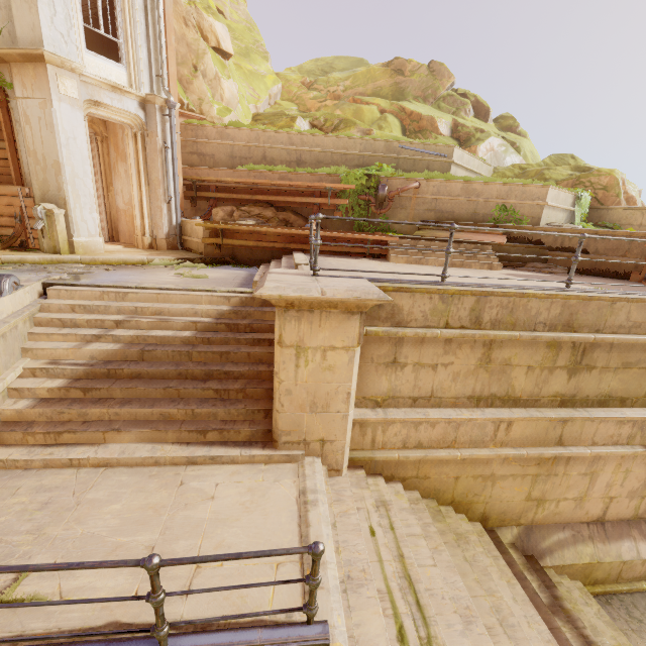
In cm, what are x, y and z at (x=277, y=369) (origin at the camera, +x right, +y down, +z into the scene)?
(-62, 63, 435)

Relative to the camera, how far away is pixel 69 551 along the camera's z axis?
3.27 m

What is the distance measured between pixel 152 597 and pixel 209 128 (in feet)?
46.3

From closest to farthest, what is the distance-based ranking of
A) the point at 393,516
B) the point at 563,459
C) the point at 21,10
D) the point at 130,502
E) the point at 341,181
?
the point at 130,502
the point at 393,516
the point at 563,459
the point at 21,10
the point at 341,181

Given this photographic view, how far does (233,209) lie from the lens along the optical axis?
1182 centimetres

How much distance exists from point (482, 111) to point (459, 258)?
19.5m

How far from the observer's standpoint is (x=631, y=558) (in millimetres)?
6434

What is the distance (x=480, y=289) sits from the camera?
4961mm

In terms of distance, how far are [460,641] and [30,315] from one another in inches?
304

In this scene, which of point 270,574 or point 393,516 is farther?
point 393,516

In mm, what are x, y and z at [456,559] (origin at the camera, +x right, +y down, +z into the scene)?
(1994, 3530, 4816)

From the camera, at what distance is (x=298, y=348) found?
13.9ft

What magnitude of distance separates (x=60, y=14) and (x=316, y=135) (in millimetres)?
7700

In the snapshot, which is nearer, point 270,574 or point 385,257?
point 270,574

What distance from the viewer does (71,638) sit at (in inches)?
94.2

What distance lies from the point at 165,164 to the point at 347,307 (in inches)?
373

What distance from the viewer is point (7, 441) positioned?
4418 millimetres

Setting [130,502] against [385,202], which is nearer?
[130,502]

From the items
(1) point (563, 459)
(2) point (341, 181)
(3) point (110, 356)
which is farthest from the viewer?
(2) point (341, 181)

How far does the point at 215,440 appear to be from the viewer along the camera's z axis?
4770 mm

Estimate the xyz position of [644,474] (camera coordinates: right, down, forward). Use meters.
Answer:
(6.30, 2.98, 6.33)

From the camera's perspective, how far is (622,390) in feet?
19.3

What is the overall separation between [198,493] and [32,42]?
1057cm
